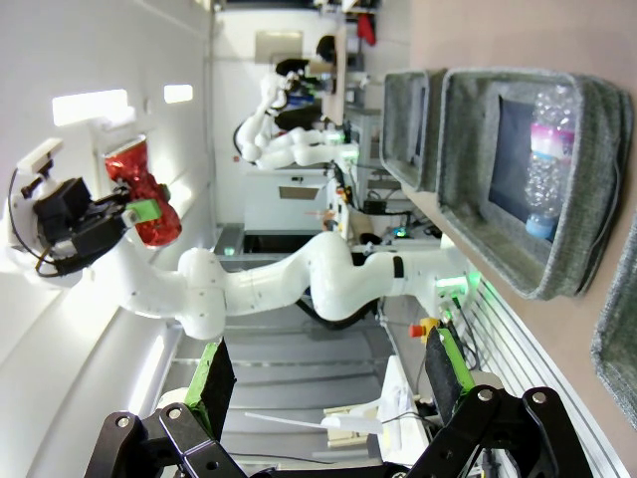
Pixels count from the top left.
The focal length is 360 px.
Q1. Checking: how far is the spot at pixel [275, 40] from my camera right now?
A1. 5.00m.

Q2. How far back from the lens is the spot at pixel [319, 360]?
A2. 3.80m.

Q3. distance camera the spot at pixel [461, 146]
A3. 0.51m.

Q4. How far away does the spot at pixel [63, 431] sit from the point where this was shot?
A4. 1.59m.

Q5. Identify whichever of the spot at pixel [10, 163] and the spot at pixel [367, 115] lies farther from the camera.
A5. The spot at pixel [367, 115].

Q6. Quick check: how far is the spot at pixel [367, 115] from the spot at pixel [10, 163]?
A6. 2.10m.

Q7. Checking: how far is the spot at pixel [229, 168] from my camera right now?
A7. 5.68m.

